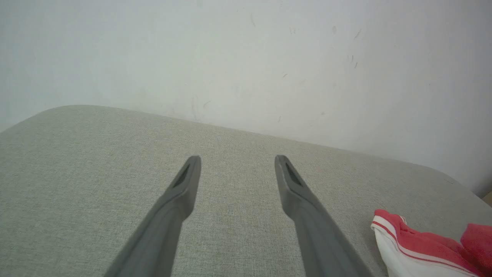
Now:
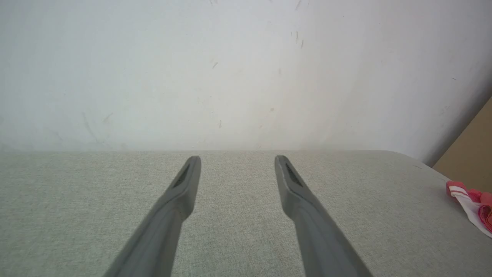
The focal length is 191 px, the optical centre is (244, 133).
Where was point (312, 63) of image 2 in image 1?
[362, 79]
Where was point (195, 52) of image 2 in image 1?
[271, 65]
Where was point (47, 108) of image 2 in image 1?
[172, 92]
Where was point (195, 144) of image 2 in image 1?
[258, 131]
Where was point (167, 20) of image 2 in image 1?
[257, 43]
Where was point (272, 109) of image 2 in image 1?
[322, 113]
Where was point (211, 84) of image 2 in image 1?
[278, 88]
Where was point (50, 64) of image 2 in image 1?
[182, 65]
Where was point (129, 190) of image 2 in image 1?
[230, 144]
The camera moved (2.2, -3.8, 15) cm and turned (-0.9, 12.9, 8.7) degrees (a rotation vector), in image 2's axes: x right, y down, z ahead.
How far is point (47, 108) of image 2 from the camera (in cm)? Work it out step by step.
Match in image 1: (172, 92)
Lens distortion: too large to triangulate
Estimated depth: about 33.7 cm
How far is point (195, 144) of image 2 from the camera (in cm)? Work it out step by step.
Match in image 1: (258, 131)
Lens distortion: small
Without the rotation = (258, 131) rotated by (0.9, -12.9, -8.7) degrees = (214, 129)
Disparity in x = 214 - 195 = 19 px
Pixels from centre = 214 - 244 = -30 px
Depth = (focal length * move right - pixels from centre * move ahead) / disparity = (191 * 2.2 - (-30) * 15) / 19 = (420.2 - (-450)) / 19 = 870.2 / 19 = 45.8 cm
